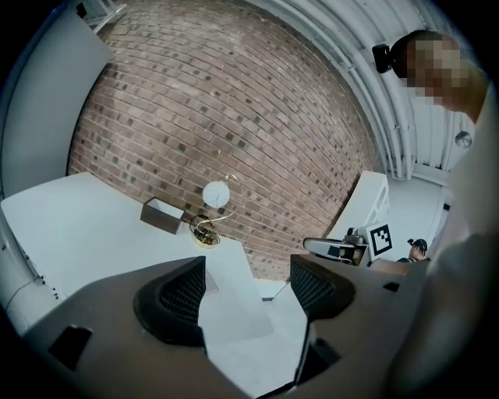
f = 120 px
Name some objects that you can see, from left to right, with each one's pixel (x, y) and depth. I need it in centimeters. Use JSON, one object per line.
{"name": "brown rectangular box", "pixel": [155, 212], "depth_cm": 46.8}
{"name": "gold desk lamp", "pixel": [216, 194], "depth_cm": 51.8}

